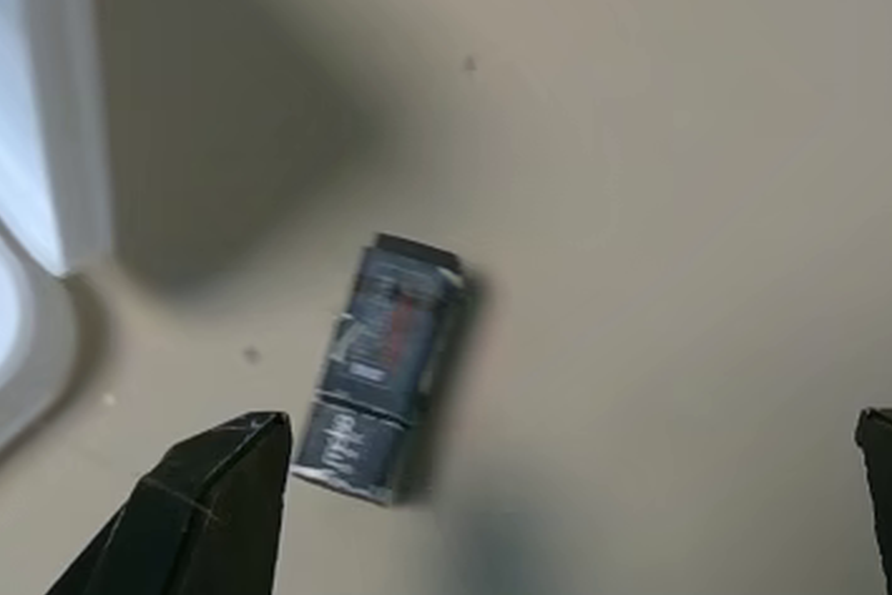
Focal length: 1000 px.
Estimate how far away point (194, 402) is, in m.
0.175
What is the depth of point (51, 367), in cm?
17.3
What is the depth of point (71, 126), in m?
0.126
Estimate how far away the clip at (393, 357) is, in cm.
16.6
